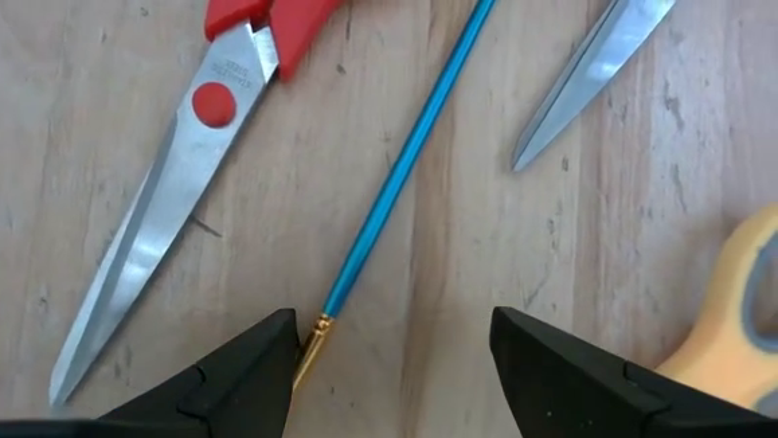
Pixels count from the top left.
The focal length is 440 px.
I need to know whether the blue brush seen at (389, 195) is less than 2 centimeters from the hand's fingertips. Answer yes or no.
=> no
